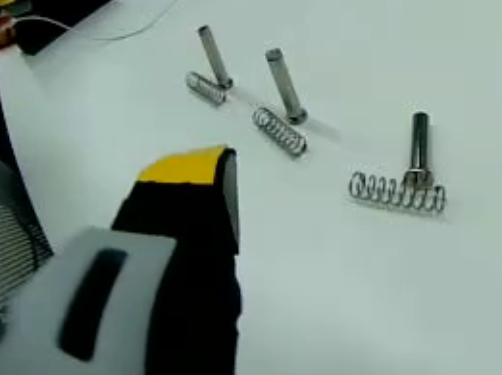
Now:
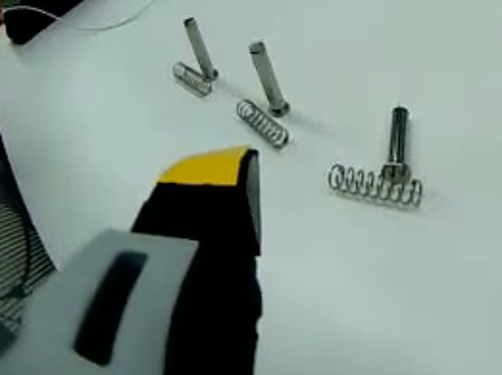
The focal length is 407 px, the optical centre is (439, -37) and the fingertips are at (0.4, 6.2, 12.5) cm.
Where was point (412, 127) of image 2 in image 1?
[433, 133]
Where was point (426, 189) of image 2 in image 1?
[449, 195]
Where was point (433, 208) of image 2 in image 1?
[455, 214]
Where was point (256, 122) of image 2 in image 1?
[274, 130]
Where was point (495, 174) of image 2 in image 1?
out of view
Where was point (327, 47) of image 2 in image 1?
[343, 53]
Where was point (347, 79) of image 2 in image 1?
[364, 85]
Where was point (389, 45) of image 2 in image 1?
[405, 49]
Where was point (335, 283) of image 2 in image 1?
[357, 292]
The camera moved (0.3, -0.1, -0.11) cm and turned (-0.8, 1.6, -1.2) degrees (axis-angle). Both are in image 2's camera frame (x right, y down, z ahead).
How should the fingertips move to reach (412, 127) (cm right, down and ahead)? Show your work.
Match in image 1: (433, 133)
Lens distortion: too large to triangulate
Depth ~ 25.1 cm
Right of the camera ~ -1.8 cm
Down from the camera ~ 10.8 cm
From the fingertips = (right, down, depth) - fingertips = (-1.8, 10.8, 25.1) - (0.4, 6.2, 12.5) = (-2.2, 4.6, 12.6) cm
Is that point where the fingertips would close? no
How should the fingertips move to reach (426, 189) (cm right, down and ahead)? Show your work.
Match in image 1: (449, 195)
Lens distortion: too large to triangulate
Depth ~ 20.3 cm
Right of the camera ~ -0.8 cm
Down from the camera ~ 12.7 cm
From the fingertips = (right, down, depth) - fingertips = (-0.8, 12.7, 20.3) - (0.4, 6.2, 12.5) = (-1.2, 6.5, 7.8) cm
Is that point where the fingertips would close? no
